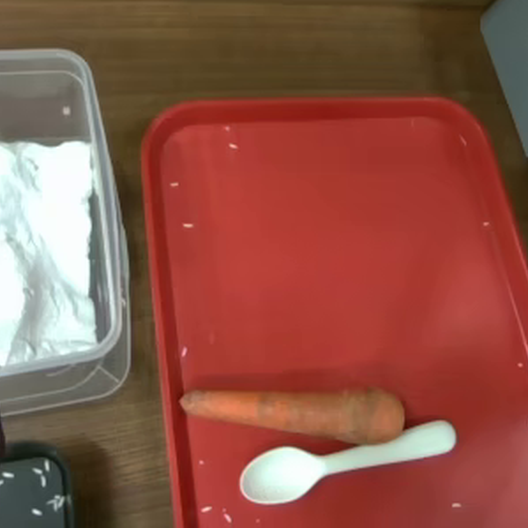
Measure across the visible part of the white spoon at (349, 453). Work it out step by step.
Physical size ≈ 15.2 cm
Endpoints: (240, 488), (447, 423)
Apparent size = √((447 − 240)² + (488 − 423)²) = 217 px
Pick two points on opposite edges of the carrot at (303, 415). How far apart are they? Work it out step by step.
Physical size ≈ 13.4 cm
Endpoints: (198, 415), (403, 415)
Apparent size = 403 − 198 = 205 px
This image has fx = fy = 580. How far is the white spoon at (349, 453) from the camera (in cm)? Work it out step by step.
Distance from the camera = focal length × physical size ÷ apparent size = 580 × 15.2 ÷ 217 = 40.6 cm
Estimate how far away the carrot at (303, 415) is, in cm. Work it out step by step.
Distance from the camera = focal length × physical size ÷ apparent size = 580 × 13.4 ÷ 205 = 37.9 cm
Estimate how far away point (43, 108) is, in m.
0.371
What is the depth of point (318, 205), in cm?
45.8
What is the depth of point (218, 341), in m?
0.401
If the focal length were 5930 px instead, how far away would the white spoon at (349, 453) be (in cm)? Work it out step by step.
Distance from the camera = focal length × physical size ÷ apparent size = 5930 × 15.2 ÷ 217 = 415.4 cm
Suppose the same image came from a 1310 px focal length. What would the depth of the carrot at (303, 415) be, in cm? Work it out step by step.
Distance from the camera = focal length × physical size ÷ apparent size = 1310 × 13.4 ÷ 205 = 85.6 cm
